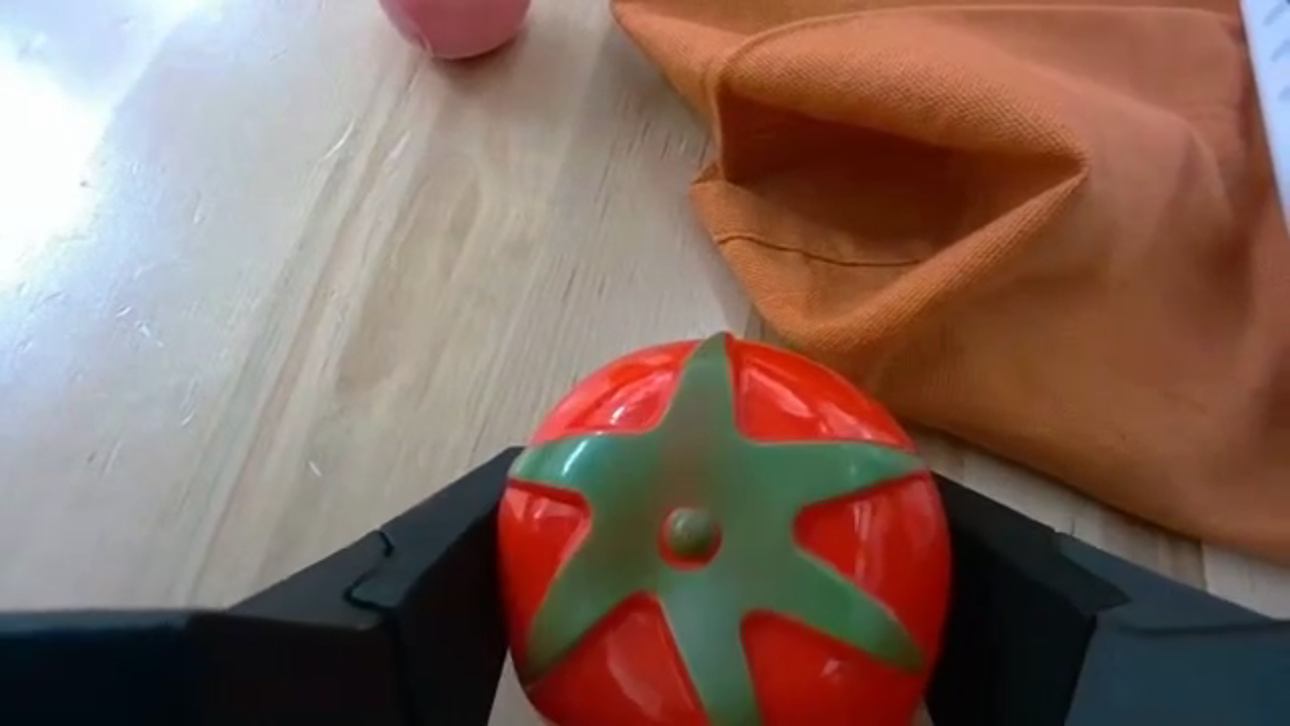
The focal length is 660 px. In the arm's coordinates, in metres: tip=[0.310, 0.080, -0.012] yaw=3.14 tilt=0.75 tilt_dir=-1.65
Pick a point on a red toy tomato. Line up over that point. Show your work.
Red toy tomato: at (720, 529)
Where the gripper would land: (709, 482)
Error right in the image ~ -0.005 m
Error up in the image ~ -0.014 m
Image right, in the arm's axes = (cos(yaw), sin(yaw)) = (cos(3.14), sin(3.14)) = (-1.000, 0.002)
Image up, in the arm's axes = (-sin(yaw), cos(yaw)) = (-0.002, -1.000)
Move = error right * image right + error up * image up = -0.005 * (-1.000, 0.002) + (-0.014) * (-0.002, -1.000) = (0.005, 0.014) m
Target = tip + move = (0.310, 0.080) + (0.005, 0.014) = (0.315, 0.094) m
Length of the move = sqrt(0.005**2 + 0.014**2) = 0.015 m
Lined up already (within 0.02 m)? 0.015 < 0.02, so yes
